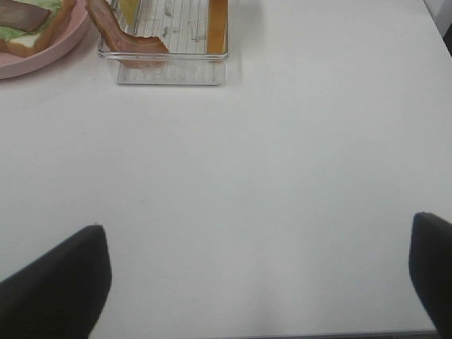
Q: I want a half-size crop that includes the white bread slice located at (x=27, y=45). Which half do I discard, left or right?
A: right
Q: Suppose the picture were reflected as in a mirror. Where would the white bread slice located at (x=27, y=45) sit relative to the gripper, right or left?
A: right
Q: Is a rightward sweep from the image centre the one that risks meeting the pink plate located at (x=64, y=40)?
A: no
